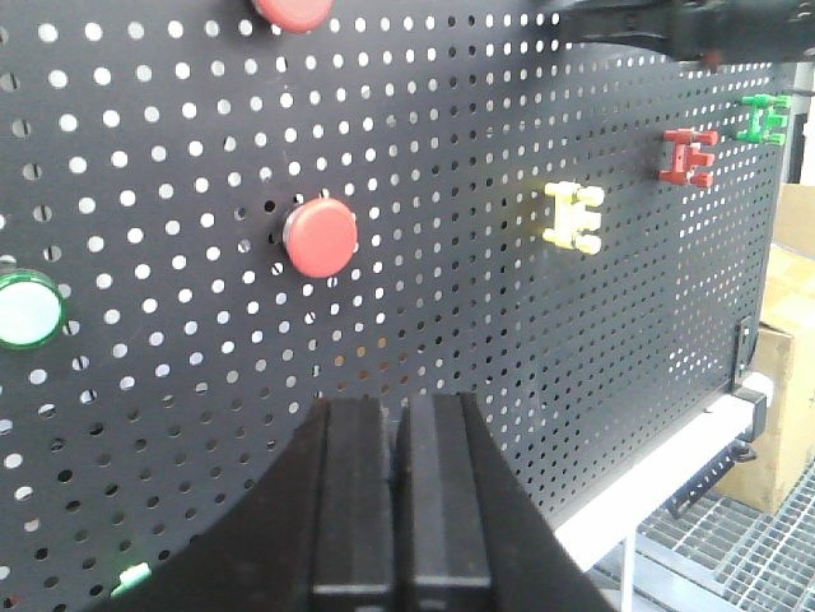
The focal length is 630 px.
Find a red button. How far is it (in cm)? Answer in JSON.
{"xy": [321, 228], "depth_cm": 29.8}
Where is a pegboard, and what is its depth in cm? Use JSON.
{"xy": [168, 128], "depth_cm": 26.7}
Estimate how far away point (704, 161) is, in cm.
51.0
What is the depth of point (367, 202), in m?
0.34
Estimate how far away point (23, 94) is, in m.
0.23
